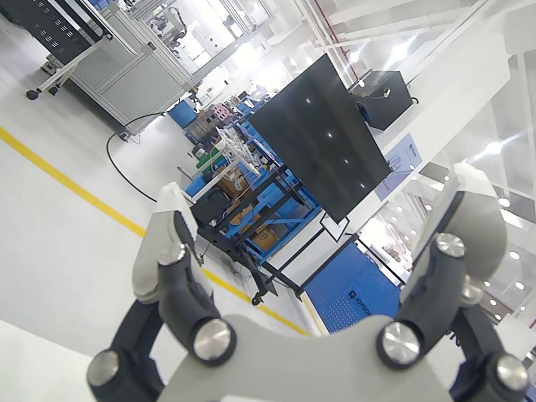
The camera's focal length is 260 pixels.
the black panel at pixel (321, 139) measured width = 0.8 m.
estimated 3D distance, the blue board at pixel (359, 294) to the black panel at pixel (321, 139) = 2.0 m.
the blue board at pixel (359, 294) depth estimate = 3.0 m.
